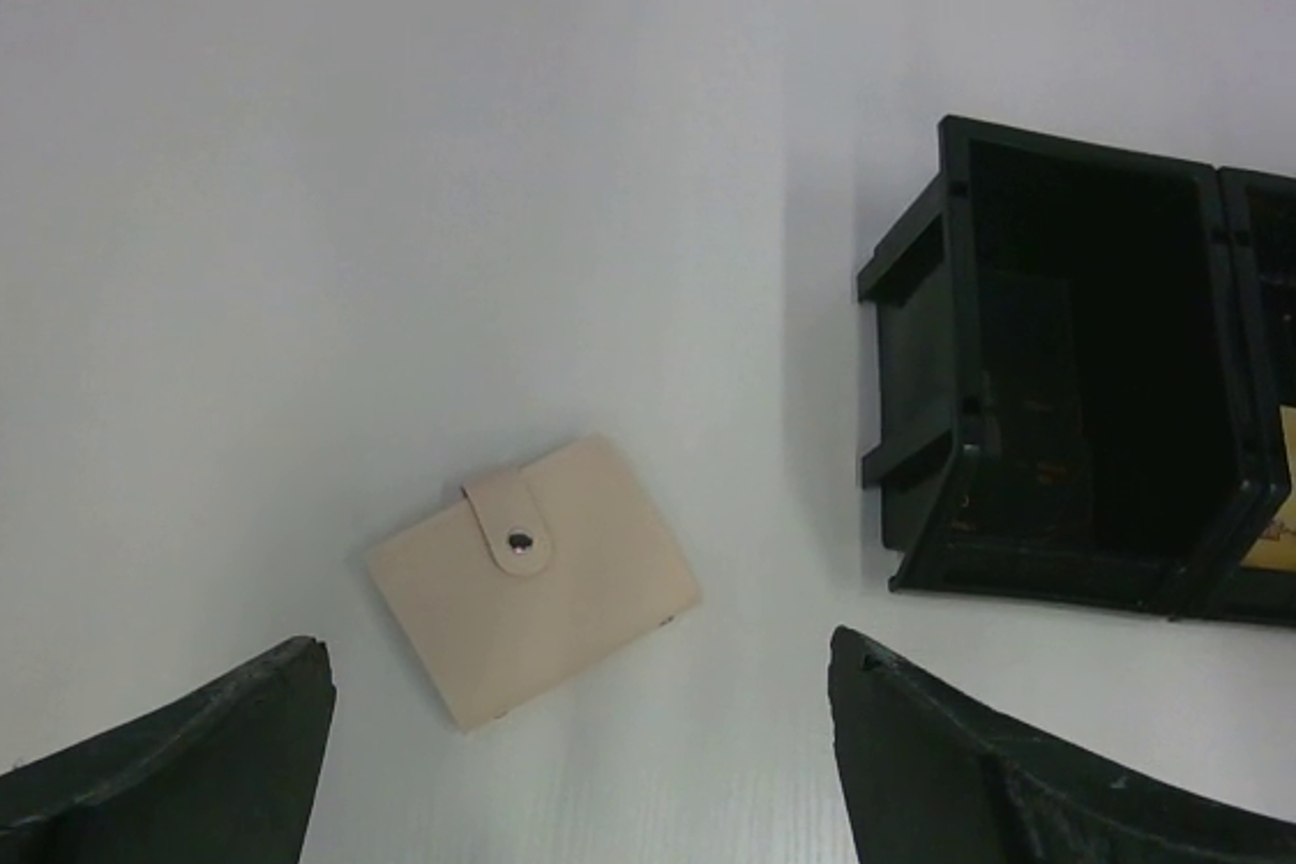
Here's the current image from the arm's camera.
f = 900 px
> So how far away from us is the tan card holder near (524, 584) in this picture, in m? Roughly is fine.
Approximately 0.33m
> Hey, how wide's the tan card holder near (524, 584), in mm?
Approximately 106mm
